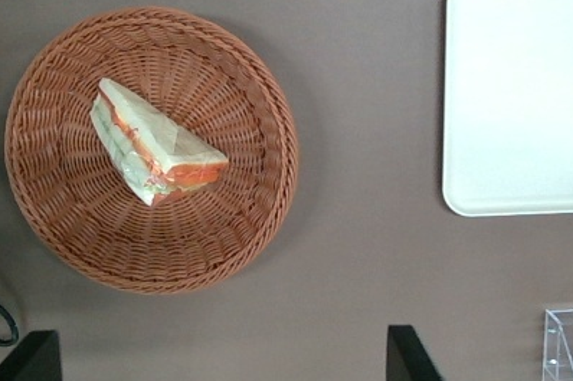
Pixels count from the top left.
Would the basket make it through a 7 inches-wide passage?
nope
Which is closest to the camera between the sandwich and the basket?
sandwich
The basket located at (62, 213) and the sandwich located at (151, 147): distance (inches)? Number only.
6.7
